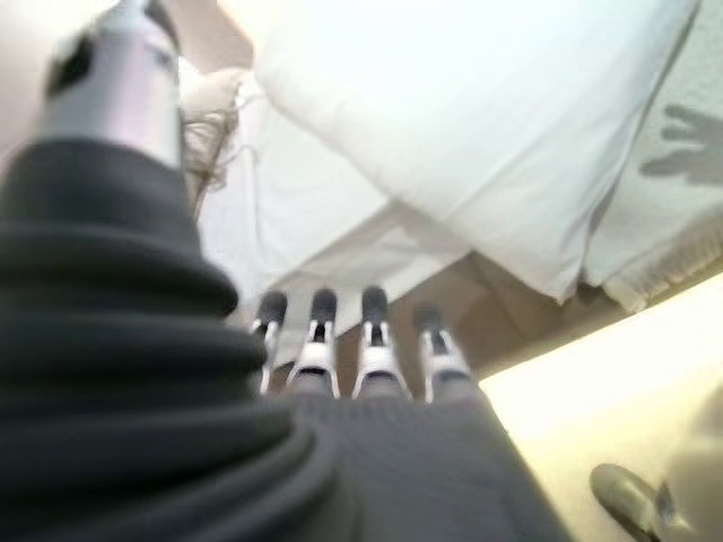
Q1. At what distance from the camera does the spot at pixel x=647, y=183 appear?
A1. 0.415 m

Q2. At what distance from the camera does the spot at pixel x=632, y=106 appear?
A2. 0.387 m

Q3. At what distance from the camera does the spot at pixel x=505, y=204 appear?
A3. 0.425 m

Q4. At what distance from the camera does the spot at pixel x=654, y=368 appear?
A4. 0.545 m

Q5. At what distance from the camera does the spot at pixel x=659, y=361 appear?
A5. 0.547 m

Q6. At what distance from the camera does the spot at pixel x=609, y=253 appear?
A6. 0.428 m

